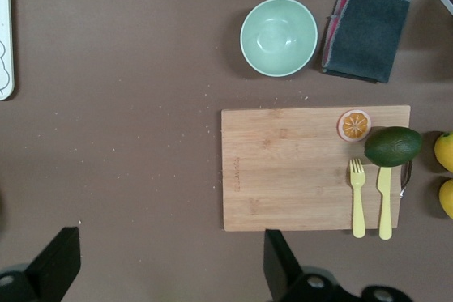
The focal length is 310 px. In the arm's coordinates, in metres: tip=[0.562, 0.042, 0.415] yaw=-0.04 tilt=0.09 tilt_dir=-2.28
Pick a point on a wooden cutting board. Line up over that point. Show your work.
Wooden cutting board: at (286, 157)
Where the gripper would land: (200, 112)
Error right in the picture ~ 0.155 m
Error up in the picture ~ -0.081 m
Picture right, in the arm's axes = (cos(yaw), sin(yaw)) = (cos(-0.04), sin(-0.04)) = (0.999, -0.040)
Picture up, in the arm's axes = (-sin(yaw), cos(yaw)) = (0.040, 0.999)
Move = error right * picture right + error up * picture up = 0.155 * (0.999, -0.040) + (-0.081) * (0.040, 0.999) = (0.152, -0.087) m
New position = tip + move = (0.562, 0.042) + (0.152, -0.087) = (0.714, -0.045) m
Distance to move = sqrt(0.152**2 + (-0.087)**2) = 0.175 m
Lined up before the move (within 0.02 m)? 0.175 >= 0.02, so no
